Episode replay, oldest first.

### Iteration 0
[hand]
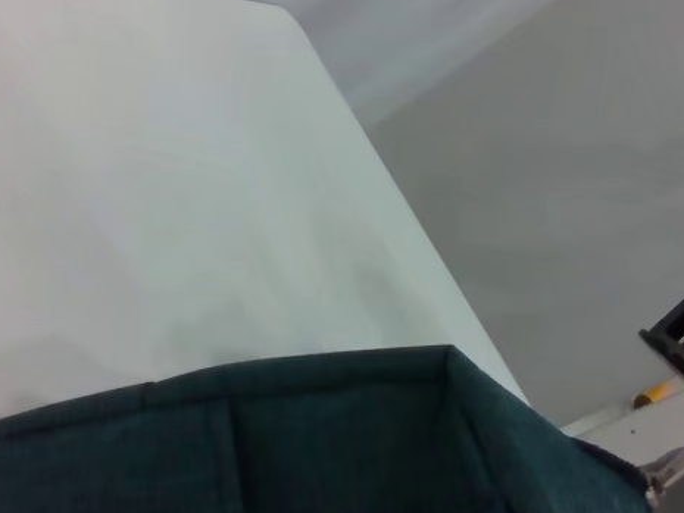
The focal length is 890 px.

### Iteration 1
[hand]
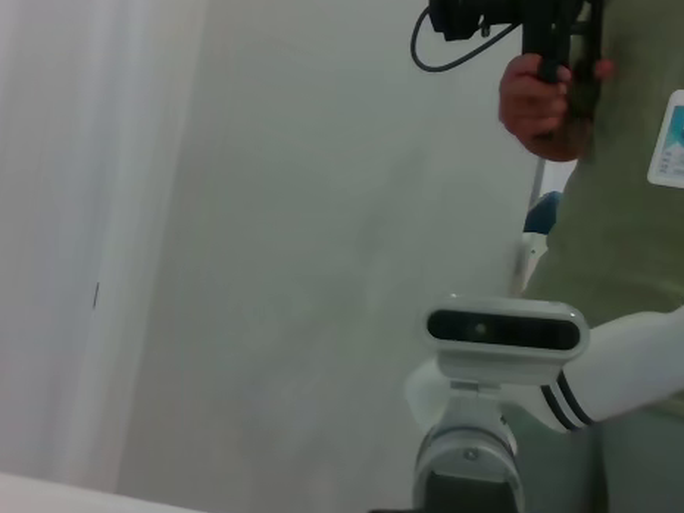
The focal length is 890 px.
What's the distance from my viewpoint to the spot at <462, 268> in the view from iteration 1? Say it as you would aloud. One hundred sixty-two centimetres
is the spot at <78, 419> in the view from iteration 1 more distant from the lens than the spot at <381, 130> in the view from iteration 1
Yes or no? No
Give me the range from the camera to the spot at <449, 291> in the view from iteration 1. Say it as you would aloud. One hundred sixty-one centimetres
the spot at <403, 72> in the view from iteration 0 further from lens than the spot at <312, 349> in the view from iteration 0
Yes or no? Yes
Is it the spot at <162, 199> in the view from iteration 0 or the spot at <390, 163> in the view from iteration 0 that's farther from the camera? The spot at <390, 163> in the view from iteration 0
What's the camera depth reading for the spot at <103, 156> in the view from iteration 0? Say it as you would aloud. Forty-five centimetres
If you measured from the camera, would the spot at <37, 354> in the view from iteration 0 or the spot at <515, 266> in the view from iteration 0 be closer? The spot at <37, 354> in the view from iteration 0
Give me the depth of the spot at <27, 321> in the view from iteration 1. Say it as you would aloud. One hundred one centimetres
